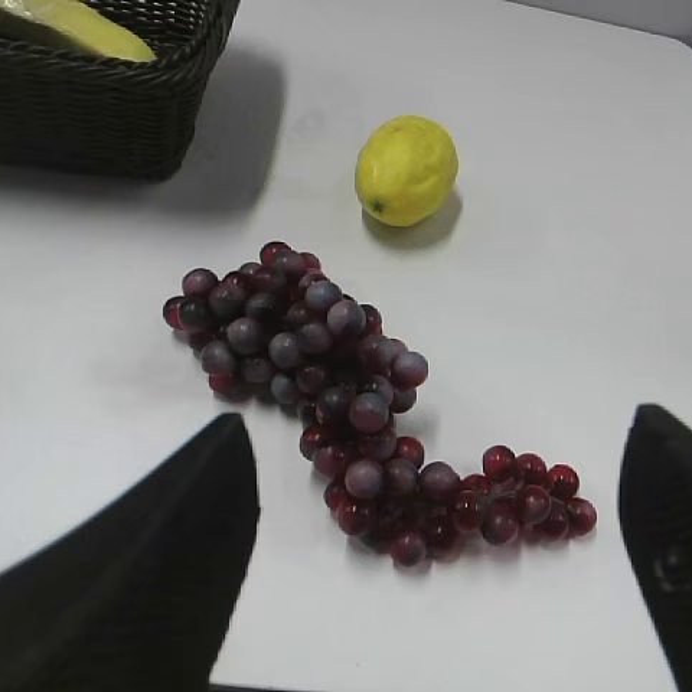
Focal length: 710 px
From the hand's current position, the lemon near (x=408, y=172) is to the left.
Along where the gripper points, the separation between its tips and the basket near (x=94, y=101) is 11.0 inches.
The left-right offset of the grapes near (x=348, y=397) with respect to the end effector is 1.6 inches left.
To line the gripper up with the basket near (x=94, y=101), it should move 6.8 inches left and 1.0 inches up.
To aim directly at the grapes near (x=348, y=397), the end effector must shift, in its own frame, down.
